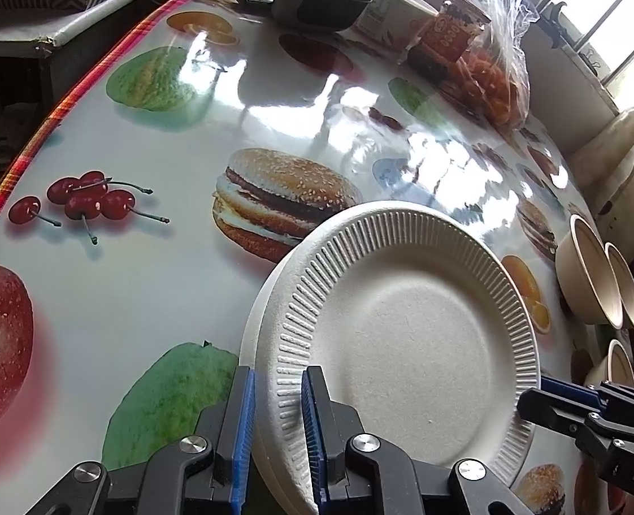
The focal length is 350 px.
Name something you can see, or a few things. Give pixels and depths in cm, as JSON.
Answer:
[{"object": "red-labelled jar", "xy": [452, 34], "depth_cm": 36.8}]

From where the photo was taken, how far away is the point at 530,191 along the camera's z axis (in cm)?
39.7

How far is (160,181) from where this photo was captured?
0.557ft

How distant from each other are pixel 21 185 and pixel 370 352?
0.655ft

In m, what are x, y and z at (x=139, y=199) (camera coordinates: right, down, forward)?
(-0.090, -0.031, 0.160)

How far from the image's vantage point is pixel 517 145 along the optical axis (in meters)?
0.479

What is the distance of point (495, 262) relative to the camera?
0.631 feet

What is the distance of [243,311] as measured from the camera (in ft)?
0.514

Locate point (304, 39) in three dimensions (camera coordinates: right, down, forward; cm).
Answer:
(-0.6, -24.1, 33.1)

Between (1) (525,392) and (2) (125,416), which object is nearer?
(2) (125,416)

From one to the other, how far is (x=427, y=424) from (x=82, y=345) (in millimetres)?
161

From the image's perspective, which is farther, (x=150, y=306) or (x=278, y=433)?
(x=150, y=306)

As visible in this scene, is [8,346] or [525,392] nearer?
[8,346]

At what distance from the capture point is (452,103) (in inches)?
16.46

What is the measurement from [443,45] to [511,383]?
42.1cm

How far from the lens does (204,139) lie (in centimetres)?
19.7

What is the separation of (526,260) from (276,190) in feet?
0.828

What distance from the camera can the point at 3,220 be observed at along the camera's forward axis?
121mm
